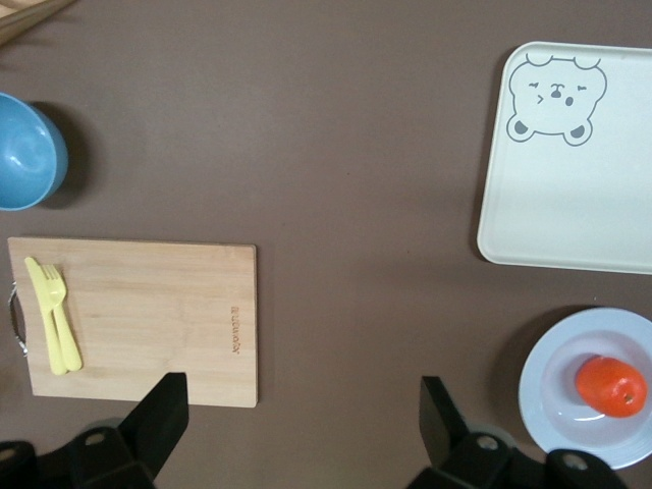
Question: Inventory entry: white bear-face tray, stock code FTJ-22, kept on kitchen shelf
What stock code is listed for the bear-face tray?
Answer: FTJ-22

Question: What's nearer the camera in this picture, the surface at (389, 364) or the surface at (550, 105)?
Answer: The surface at (550, 105), by the look of it.

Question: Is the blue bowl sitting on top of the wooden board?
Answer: No, it isn't

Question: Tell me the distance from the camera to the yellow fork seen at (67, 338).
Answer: The yellow fork seen at (67, 338) sits about 54.3 cm away.

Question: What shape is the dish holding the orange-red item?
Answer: Round

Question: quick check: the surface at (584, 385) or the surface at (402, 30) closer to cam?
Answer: The surface at (402, 30) is nearer the lens.

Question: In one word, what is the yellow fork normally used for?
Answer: Eating

